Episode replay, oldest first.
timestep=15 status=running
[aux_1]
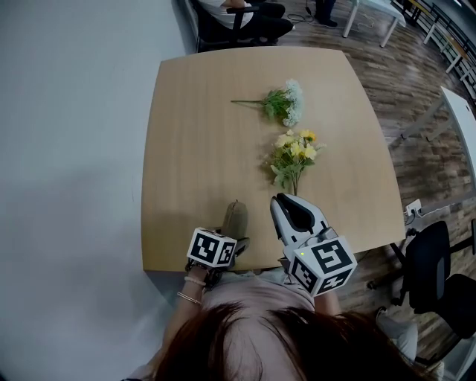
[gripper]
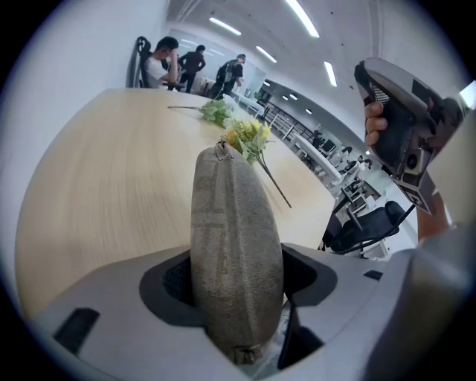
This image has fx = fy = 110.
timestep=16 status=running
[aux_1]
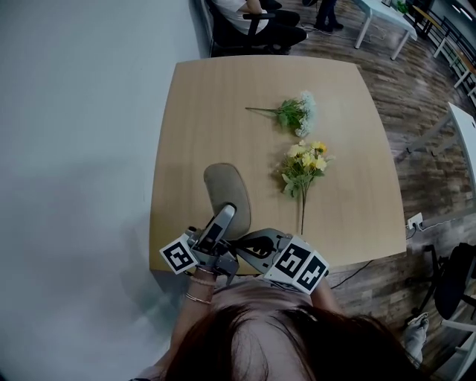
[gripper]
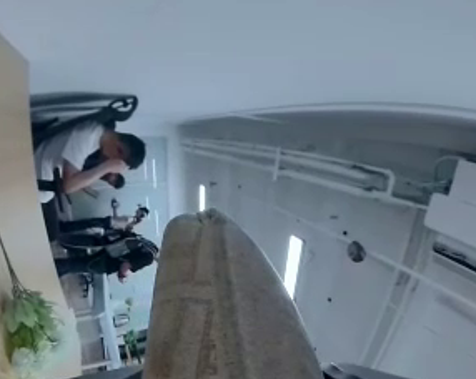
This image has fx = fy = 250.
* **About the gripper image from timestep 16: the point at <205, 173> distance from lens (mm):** 5330
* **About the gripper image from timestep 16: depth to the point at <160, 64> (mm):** 831
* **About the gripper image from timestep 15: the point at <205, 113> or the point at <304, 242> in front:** point at <304, 242>
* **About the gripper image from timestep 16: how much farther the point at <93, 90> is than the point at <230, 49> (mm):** 553
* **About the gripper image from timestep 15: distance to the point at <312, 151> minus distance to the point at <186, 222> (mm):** 1185
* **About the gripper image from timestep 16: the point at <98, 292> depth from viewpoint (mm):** 2312
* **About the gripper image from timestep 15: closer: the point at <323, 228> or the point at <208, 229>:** point at <208, 229>
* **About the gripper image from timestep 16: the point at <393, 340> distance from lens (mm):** 2166
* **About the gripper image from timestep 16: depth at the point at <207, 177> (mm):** 5307
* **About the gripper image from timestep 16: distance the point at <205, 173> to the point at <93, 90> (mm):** 4100
